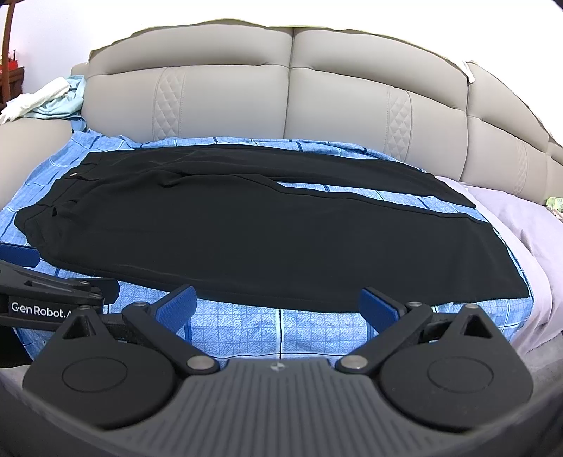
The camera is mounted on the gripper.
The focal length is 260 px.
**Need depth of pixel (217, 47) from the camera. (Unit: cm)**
61.8

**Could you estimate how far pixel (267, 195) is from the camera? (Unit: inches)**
16.6

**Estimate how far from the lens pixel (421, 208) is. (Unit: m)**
0.458

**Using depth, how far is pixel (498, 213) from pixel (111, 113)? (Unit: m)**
1.246

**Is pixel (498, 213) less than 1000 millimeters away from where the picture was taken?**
Yes

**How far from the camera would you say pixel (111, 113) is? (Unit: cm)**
63.8

